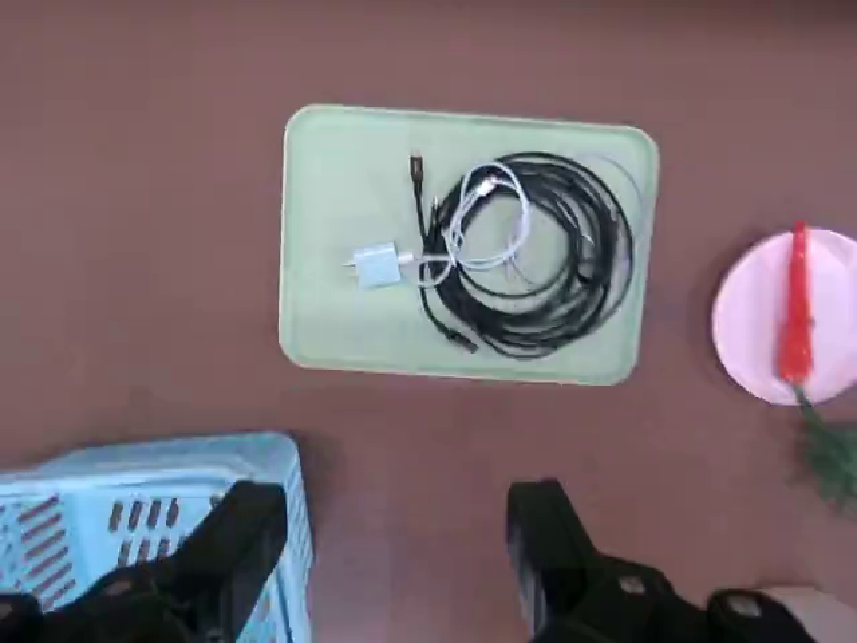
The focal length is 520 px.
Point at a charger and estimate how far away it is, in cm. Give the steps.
Position in the image: (378, 264)
Edge pixels: (355, 270), (414, 257)
Size in pixels = √((414 − 355)² + (270 − 257)²) = 60 px
Actual size ≈ 6.3 cm
Depth = focal length × actual size / size in pixels = 520 × 6.3 / 60 = 54.6 cm
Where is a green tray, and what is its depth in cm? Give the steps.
Position in the image: (355, 336)
Edge pixels: (281, 234), (649, 258)
Size in pixels = √((649 − 281)² + (258 − 234)²) = 369 px
Actual size ≈ 38.3 cm
Depth = focal length × actual size / size in pixels = 520 × 38.3 / 369 = 54.0 cm
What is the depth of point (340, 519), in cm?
57.8
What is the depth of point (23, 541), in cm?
51.0
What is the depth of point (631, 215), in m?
0.535
